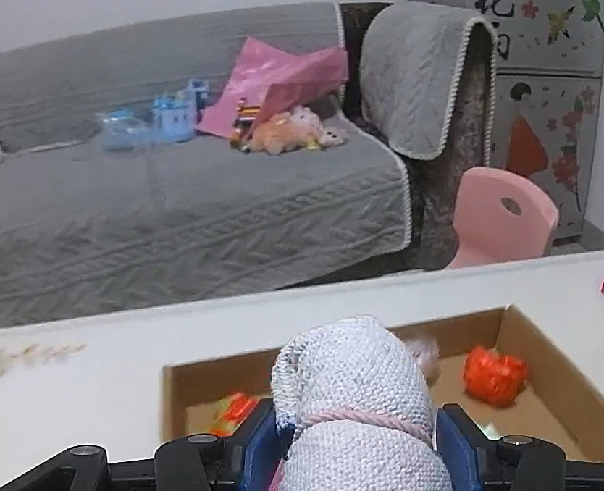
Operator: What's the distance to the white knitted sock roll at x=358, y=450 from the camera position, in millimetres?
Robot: 106 mm
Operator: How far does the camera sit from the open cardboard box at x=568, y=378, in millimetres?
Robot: 388 mm
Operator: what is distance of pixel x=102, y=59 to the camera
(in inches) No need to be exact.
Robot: 60 in
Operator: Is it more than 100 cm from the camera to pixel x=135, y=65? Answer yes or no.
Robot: Yes
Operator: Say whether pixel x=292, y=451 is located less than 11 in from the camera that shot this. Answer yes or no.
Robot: Yes
